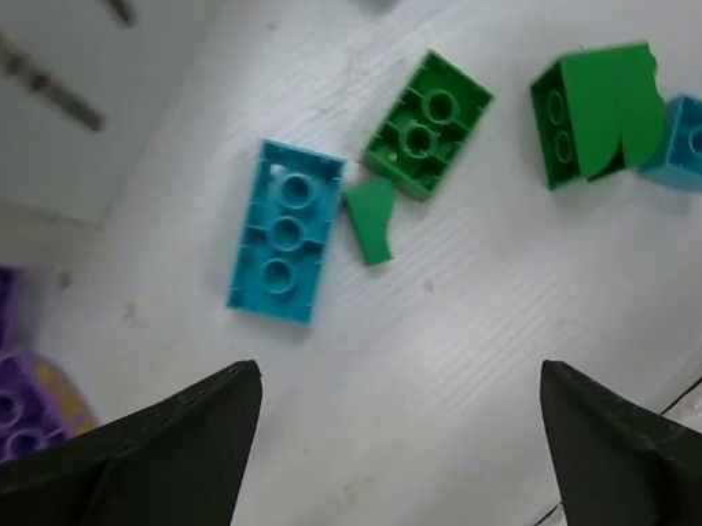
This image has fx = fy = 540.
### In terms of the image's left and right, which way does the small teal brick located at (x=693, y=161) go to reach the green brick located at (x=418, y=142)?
Left

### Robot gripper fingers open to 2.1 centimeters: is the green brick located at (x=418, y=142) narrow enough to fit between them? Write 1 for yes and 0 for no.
0

